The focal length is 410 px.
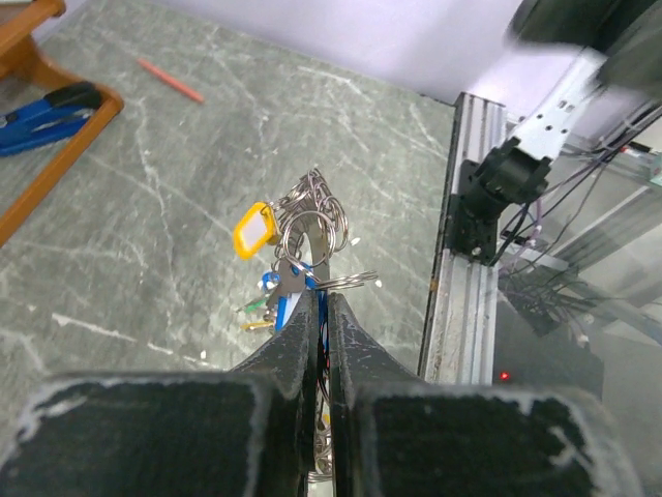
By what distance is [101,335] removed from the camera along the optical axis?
45.7 centimetres

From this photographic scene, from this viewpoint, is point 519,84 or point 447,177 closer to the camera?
point 447,177

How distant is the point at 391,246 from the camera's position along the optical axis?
595mm

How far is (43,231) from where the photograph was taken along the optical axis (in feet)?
1.653

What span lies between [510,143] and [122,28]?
2.250 ft

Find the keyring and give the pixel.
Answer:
[310,233]

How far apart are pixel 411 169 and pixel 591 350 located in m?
0.519

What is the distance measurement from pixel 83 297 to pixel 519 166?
0.566 metres

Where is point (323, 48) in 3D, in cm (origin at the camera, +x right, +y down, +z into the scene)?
(-1.4, -40.7, 80.9)

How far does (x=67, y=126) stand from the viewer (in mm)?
567

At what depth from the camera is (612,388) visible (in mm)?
763

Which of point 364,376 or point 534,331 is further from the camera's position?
point 534,331

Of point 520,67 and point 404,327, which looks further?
point 520,67

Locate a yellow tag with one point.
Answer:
(253, 230)

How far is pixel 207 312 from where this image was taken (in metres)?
0.495

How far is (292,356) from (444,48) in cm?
80.4

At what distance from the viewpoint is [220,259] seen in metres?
0.533

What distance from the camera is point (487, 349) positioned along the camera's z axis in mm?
542

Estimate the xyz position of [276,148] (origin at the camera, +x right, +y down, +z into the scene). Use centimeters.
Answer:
(-8.5, -16.3, 64.6)
